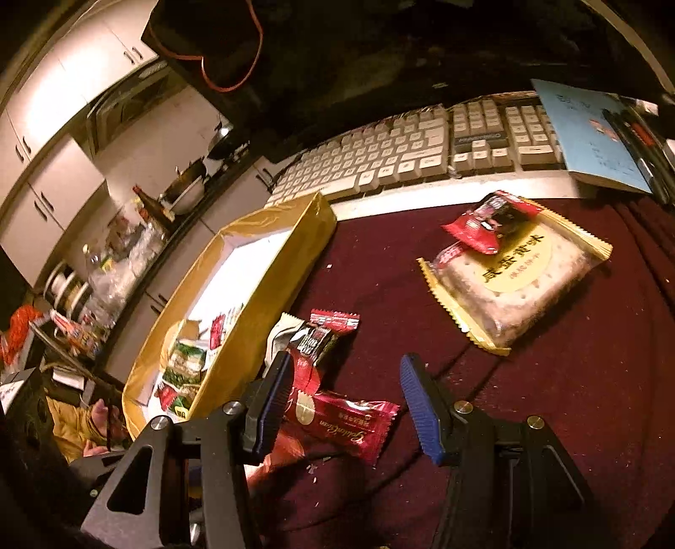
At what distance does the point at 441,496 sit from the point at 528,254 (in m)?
0.127

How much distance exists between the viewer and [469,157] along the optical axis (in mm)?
192

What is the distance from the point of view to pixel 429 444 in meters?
0.068

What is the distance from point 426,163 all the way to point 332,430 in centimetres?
23.1

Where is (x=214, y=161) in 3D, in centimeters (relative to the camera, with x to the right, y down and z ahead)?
(-77.0, -76.9, 126.5)

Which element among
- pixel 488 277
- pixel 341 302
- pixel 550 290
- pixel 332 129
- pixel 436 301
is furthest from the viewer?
pixel 332 129

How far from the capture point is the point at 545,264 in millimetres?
104

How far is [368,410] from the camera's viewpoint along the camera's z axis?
12.6cm

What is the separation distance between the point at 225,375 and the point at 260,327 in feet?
0.152

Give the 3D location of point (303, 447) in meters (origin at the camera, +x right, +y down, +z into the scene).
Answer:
(-0.025, 0.093, 0.134)

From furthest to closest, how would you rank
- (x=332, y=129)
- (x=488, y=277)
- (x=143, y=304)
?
1. (x=143, y=304)
2. (x=332, y=129)
3. (x=488, y=277)

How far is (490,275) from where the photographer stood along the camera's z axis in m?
0.121

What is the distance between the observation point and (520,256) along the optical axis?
0.115 meters

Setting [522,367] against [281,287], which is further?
[281,287]

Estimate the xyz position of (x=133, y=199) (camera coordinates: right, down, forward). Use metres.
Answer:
(-0.983, -0.429, 0.861)

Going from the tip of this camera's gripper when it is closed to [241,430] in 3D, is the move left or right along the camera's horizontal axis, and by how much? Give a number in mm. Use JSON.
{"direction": "left", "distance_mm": 33}

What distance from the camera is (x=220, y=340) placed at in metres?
0.210

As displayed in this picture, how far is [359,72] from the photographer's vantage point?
0.250 metres

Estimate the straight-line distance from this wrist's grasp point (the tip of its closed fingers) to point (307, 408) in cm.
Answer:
4.1

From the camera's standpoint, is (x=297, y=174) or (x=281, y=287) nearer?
(x=281, y=287)

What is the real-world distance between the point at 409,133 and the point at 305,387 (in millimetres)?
280

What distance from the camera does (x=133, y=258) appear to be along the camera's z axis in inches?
31.62

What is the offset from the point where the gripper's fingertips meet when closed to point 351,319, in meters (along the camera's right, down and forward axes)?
(0.003, -0.018, 0.046)

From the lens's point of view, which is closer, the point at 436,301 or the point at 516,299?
the point at 516,299

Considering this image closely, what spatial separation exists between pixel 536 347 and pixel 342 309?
0.133 meters

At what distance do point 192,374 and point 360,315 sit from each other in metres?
0.180

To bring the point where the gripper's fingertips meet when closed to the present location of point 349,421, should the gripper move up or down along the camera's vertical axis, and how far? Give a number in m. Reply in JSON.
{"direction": "down", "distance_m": 0.033}
